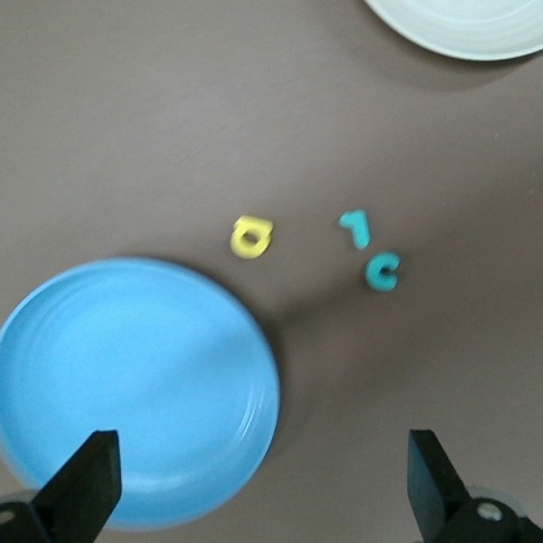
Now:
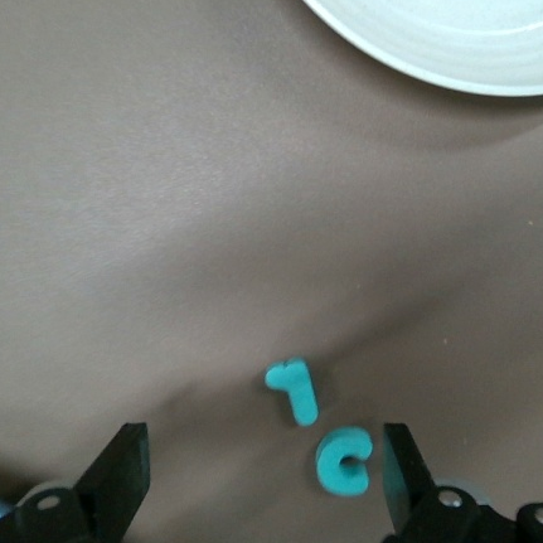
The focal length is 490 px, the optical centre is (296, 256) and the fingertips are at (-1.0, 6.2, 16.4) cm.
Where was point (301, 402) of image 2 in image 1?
[359, 235]
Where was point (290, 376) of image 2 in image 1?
[354, 220]
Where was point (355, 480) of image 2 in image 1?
[388, 281]
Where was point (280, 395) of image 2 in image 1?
[347, 231]
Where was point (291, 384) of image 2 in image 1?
[354, 225]
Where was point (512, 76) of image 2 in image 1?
[487, 48]
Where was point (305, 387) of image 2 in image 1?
[362, 226]
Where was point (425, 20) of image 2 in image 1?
[438, 14]
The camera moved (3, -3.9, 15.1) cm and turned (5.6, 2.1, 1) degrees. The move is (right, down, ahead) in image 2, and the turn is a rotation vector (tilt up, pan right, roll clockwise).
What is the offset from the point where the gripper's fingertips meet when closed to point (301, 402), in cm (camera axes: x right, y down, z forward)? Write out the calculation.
Match in image 1: (359, 235)
Lens distortion: small
Without the rotation = (359, 235) rotated by (-5.6, -2.1, -1) degrees = (341, 282)
Parallax in y = 282 - 402 = -120 px
Pixels from centre = 282 - 256 = 26 px
Depth = (focal length × move down - pixels from centre × move ahead) / parallax = (490 × (-3.9) - 26 × 15.1) / (-120) = (-1911 - 392.6) / (-120) = -2303.6 / (-120) = 19.2 cm
Right of the camera = (x - centre x) × depth / focal length = (301 - 296) × 19.2 / 490 = 0.2 cm
Down from the camera = (y - centre y) × depth / focal length = (402 - 256) × 19.2 / 490 = 5.7 cm
From the fingertips = (right, down, depth) - fingertips = (0.2, 5.7, 19.2) - (-1.0, 6.2, 16.4) = (1.2, -0.5, 2.8) cm
If I closed now, would that point be between the fingertips? no
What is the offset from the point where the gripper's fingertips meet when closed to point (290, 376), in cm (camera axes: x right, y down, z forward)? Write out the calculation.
Match in image 1: (354, 220)
Lens distortion: small
Without the rotation = (354, 220) rotated by (-5.6, -2.1, -1) degrees = (336, 267)
Parallax in y = 267 - 376 = -109 px
Pixels from centre = 267 - 256 = 11 px
Depth = (focal length × move down - pixels from centre × move ahead) / parallax = (490 × (-3.9) - 11 × 15.1) / (-109) = (-1911 - 166.1) / (-109) = -2077.1 / (-109) = 19.1 cm
Right of the camera = (x - centre x) × depth / focal length = (290 - 296) × 19.1 / 490 = -0.2 cm
Down from the camera = (y - centre y) × depth / focal length = (376 - 256) × 19.1 / 490 = 4.7 cm
From the fingertips = (right, down, depth) - fingertips = (-0.2, 4.7, 19.1) - (-1.0, 6.2, 16.4) = (0.8, -1.5, 2.7) cm
If I closed now, would that point be between the fingertips? no
